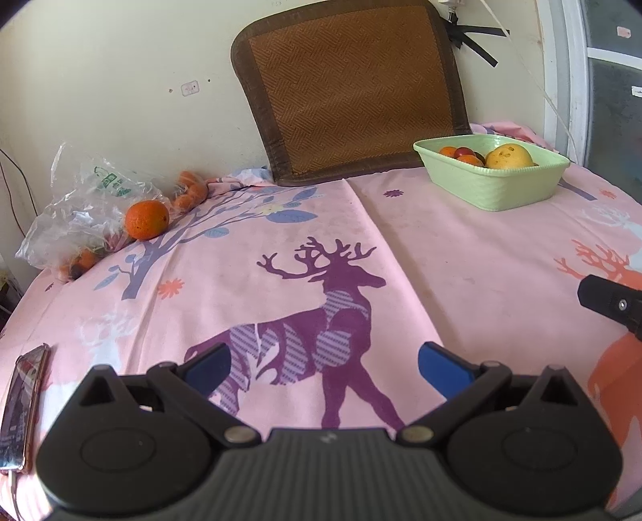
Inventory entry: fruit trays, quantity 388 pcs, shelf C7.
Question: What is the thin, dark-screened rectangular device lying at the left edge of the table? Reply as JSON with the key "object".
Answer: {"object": "smartphone"}

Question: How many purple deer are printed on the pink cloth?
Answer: There is one purple deer.

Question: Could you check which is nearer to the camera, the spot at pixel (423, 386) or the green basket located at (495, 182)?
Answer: spot at pixel (423, 386)

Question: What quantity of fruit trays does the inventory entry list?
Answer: 388 pcs

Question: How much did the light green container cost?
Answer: Can't tell from the photo.

